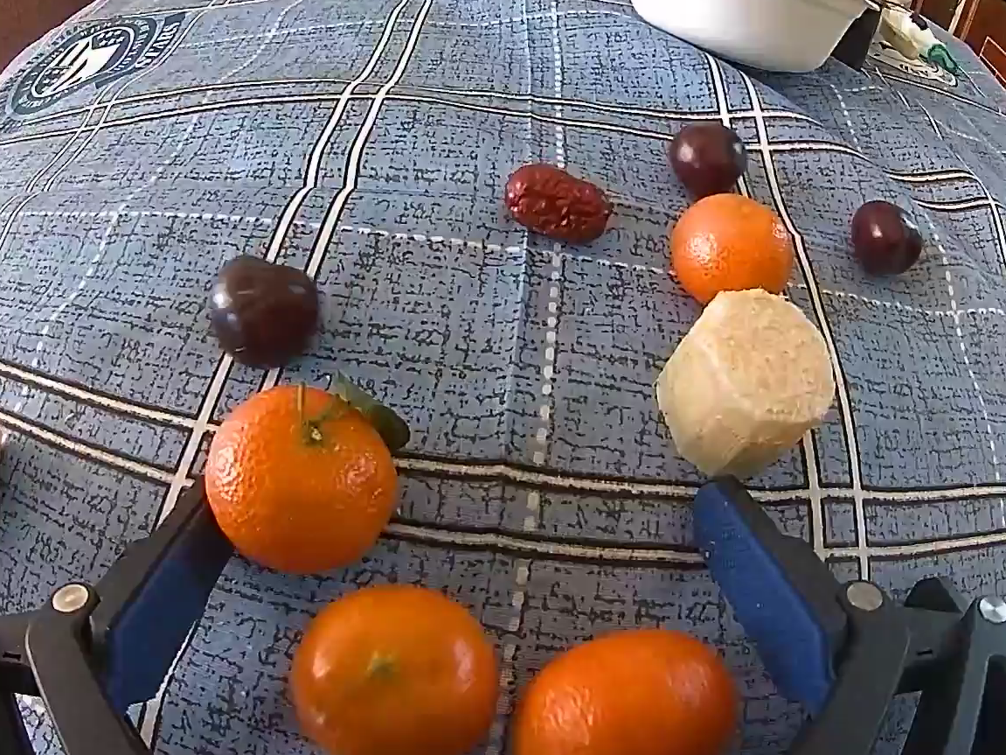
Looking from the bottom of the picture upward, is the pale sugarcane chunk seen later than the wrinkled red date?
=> no
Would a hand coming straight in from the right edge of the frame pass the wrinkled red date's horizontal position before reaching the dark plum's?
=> yes
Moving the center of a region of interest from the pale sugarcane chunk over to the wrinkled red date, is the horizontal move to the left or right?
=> left
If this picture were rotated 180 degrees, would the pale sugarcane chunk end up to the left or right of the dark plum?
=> left
